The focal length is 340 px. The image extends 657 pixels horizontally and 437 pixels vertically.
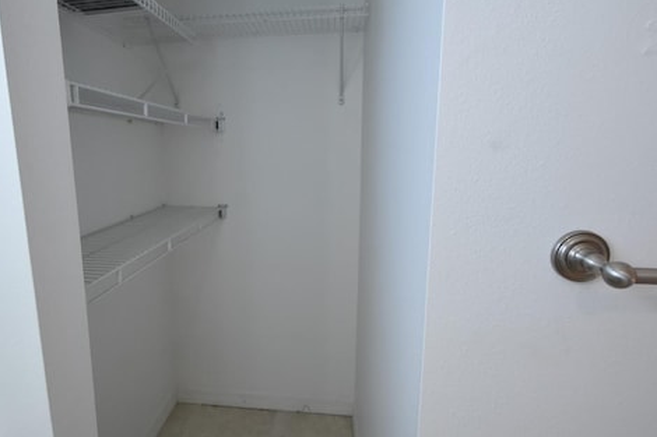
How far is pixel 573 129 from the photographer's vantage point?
50cm

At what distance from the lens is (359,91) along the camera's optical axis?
1601 millimetres

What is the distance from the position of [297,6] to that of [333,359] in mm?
1786

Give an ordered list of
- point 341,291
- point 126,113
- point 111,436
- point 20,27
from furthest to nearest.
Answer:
1. point 341,291
2. point 111,436
3. point 126,113
4. point 20,27

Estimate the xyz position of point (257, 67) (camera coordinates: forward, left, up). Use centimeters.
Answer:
(157, 35, 73)

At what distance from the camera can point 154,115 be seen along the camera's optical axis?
42.7 inches

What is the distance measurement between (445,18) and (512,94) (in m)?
0.14

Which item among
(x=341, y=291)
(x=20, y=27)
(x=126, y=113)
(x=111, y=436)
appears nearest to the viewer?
(x=20, y=27)

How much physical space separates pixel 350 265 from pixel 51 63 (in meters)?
1.48

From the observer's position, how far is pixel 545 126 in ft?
1.63

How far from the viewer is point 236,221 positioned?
1.73 metres

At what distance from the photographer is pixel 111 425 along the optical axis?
4.36ft

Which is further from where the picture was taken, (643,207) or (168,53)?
(168,53)

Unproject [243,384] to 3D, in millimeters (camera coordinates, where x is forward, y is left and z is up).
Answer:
(1923, 487, -921)

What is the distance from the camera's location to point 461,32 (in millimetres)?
471

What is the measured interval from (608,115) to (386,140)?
1.80 ft

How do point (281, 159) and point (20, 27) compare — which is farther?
point (281, 159)

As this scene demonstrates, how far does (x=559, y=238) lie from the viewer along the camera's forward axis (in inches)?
20.9

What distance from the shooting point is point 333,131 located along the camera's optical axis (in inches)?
64.7

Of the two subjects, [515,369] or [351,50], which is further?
[351,50]

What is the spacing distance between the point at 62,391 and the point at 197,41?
1.51 meters

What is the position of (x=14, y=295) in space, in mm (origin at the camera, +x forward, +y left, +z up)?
(506, 509, -124)

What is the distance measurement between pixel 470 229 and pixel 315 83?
50.5 inches
